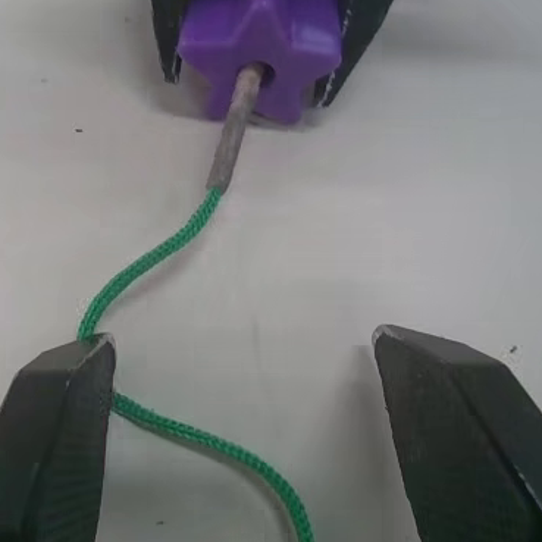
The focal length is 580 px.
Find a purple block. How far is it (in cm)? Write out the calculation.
Location: (271, 12)
Edge pixels: (181, 34), (340, 34)
Span in the image = 340 - 181 = 159 px
Physical span ~ 3.0 cm
Depth = focal length * physical span / span in the image = 580 * 3.0 / 159 = 10.9 cm
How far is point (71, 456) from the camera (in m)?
0.069
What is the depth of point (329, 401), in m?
0.100
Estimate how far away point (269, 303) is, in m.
0.108
